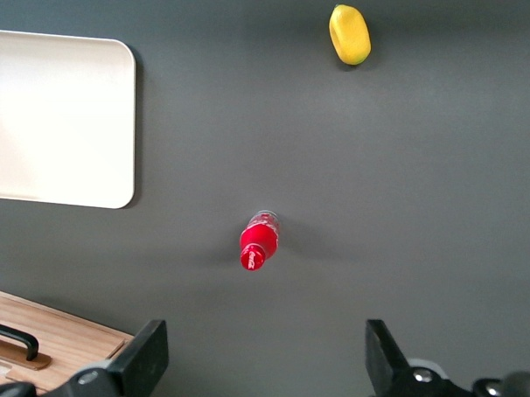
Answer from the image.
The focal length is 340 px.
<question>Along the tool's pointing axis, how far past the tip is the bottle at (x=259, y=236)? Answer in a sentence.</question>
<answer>In the pointing direction, the distance still to close between the jaws and the bottle at (x=259, y=236) is 266 millimeters.</answer>
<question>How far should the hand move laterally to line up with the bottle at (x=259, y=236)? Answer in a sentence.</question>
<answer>For the fingers to line up with the bottle at (x=259, y=236), the hand should shift 22 millimeters to the left.</answer>
